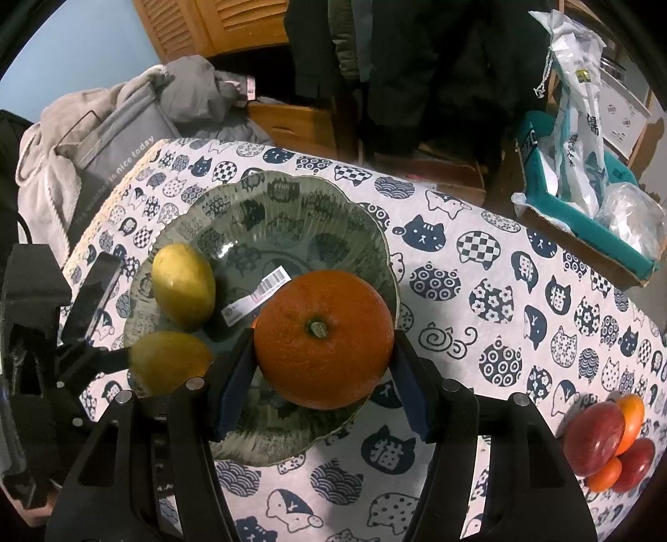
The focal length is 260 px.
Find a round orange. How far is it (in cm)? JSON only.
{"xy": [325, 330], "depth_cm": 9.0}
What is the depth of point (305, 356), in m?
0.089
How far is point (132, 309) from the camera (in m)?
0.201
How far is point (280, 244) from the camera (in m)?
0.251
